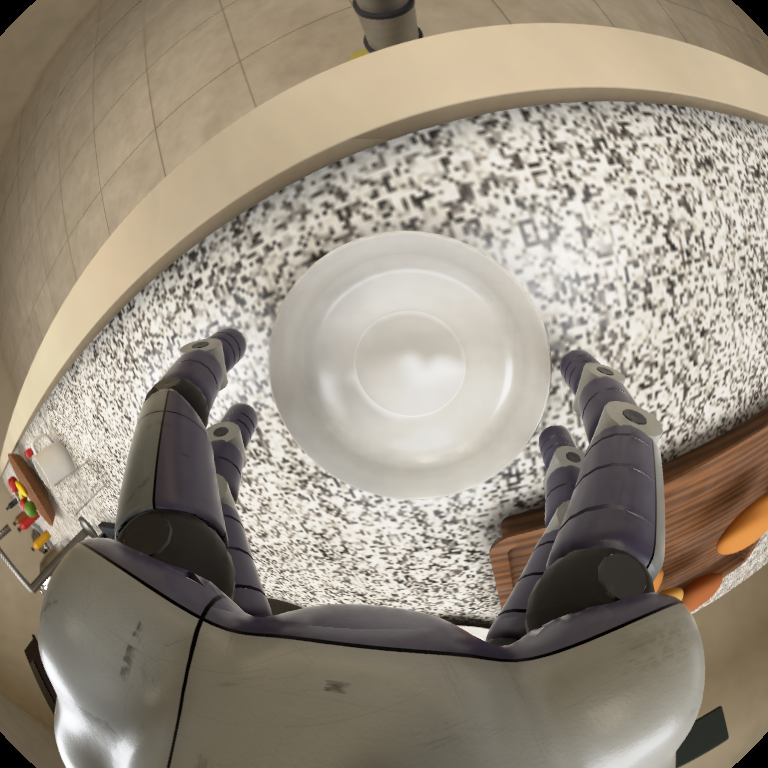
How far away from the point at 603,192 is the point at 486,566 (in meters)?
0.42

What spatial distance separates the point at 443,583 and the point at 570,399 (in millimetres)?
297

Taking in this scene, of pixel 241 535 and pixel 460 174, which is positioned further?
pixel 460 174

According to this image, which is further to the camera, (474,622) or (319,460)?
(474,622)

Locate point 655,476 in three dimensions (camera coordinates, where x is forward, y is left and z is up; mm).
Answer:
(65, -81, -27)

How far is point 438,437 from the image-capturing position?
25.9 centimetres

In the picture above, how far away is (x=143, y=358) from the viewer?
29.9 centimetres

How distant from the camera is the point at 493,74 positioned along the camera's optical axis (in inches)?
5.09

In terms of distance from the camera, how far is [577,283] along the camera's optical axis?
0.670 feet

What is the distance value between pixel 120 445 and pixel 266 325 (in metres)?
0.38

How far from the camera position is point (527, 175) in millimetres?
180

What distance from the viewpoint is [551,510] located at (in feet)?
0.46

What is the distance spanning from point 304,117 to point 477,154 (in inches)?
5.09

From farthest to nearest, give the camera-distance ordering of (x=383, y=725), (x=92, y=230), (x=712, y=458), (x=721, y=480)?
1. (x=92, y=230)
2. (x=721, y=480)
3. (x=712, y=458)
4. (x=383, y=725)

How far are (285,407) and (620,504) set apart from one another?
0.22 metres

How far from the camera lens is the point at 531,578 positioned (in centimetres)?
10.0

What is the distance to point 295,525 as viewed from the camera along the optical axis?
355 mm

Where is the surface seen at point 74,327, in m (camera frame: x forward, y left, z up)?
(0.269, 0.419, 0.077)

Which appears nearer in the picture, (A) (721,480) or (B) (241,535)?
(B) (241,535)

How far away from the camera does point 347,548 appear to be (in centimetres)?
35.7

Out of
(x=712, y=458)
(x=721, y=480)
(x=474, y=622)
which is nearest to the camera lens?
(x=712, y=458)

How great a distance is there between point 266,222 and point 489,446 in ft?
0.85

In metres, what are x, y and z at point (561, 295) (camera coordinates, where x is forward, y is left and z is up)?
(0.211, -0.139, 0.069)
